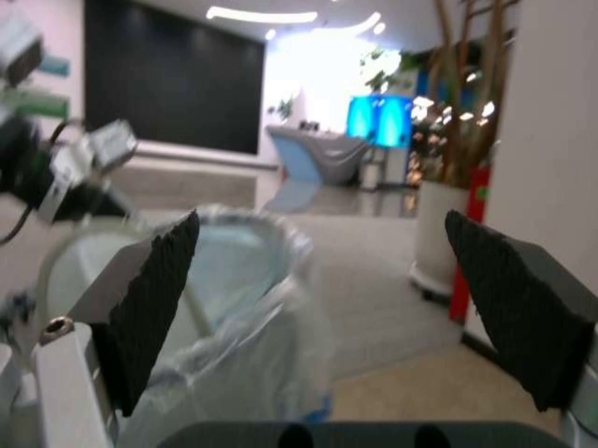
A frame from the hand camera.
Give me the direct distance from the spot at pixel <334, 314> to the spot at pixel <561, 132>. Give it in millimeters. Roughly 927 mm.
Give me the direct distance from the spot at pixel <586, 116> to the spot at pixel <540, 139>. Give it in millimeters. Roughly 124 mm.
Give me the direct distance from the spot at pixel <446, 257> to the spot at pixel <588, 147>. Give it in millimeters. Roughly 767 mm.
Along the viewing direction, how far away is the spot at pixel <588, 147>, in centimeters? Depth: 90.0 cm.
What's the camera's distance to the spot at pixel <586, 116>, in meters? 0.902 m from the camera.
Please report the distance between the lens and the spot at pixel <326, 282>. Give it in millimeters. Around 1600 mm.
